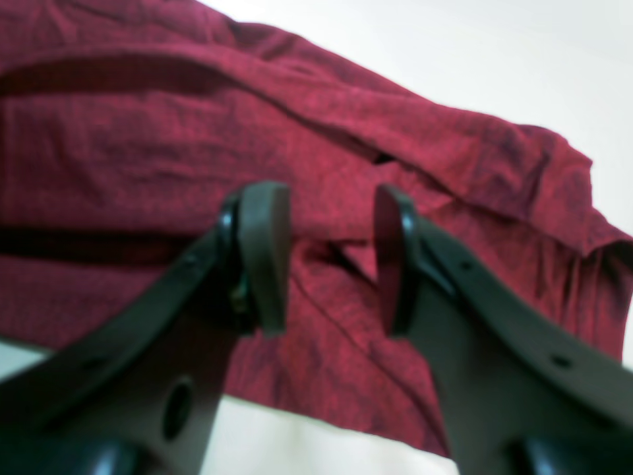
From the camera's point of view, is the surface at (256, 436) more than 30 cm away? Reply YES or NO. Answer: NO.
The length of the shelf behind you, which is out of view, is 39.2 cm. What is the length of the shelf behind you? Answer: 39.2 cm
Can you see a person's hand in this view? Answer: No, there is no person's hand in view.
Let me know the depth of the t-shirt @ (105, 152). Use cm. Answer: 15 cm.
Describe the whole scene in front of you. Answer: A crumpled dark red piece of fabric lies on a plain white surface, with several folds running across it. Two dark, blurry gripper fingers reach in from the bottom of the view, in front of the fabric.
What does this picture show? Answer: It shows the dark fingers of your gripper in front of a folded, dark red cloth on a white surface.
Work out how far the surface at (566, 177) is from the camera's viewpoint. Use cm. Answer: 16 cm.
